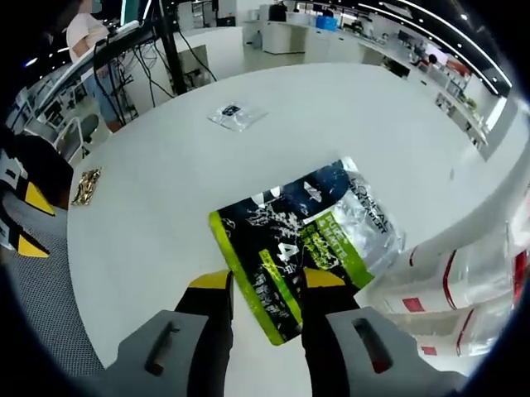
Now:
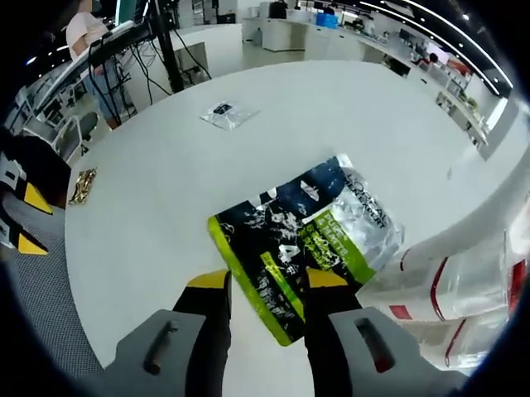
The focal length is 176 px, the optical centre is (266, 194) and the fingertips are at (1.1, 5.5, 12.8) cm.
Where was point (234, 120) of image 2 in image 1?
[242, 122]
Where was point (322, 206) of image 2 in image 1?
[324, 207]
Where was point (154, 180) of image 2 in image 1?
[159, 181]
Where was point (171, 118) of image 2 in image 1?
[174, 120]
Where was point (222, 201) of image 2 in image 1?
[224, 198]
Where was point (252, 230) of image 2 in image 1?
[253, 227]
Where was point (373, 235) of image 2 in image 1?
[373, 239]
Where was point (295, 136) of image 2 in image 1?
[300, 137]
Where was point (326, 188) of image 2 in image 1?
[329, 191]
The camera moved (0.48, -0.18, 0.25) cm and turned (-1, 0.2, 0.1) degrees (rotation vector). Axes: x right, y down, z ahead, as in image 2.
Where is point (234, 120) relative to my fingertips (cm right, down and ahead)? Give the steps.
Match in image 1: (242, 122)
Lens distortion: small
With the camera's turn undone = (242, 122) rotated by (1, -0.2, -0.1) degrees = (241, 118)
Parallax in x = 241 − 234 = 7 px, too small to triangulate
Depth ≈ 20.9 cm
Right of the camera ≈ -4.2 cm
Down from the camera ≈ -9.5 cm
Offset = (right, down, depth) − fingertips = (-4.2, -9.5, 20.9) − (1.1, 5.5, 12.8) = (-5.3, -15.0, 8.1) cm
Between the fingers? no
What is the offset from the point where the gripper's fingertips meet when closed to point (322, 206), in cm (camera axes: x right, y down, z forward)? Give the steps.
Match in image 1: (324, 207)
Lens distortion: small
With the camera's turn undone = (324, 207) rotated by (1, -0.2, -0.1) degrees = (323, 204)
Parallax in y = 204 − 206 = -2 px, too small to triangulate
Depth ≈ 15.0 cm
Right of the camera ≈ 5.0 cm
Down from the camera ≈ 1.1 cm
Offset = (right, down, depth) − fingertips = (5.0, 1.1, 15.0) − (1.1, 5.5, 12.8) = (3.9, -4.4, 2.2) cm
Between the fingers? no
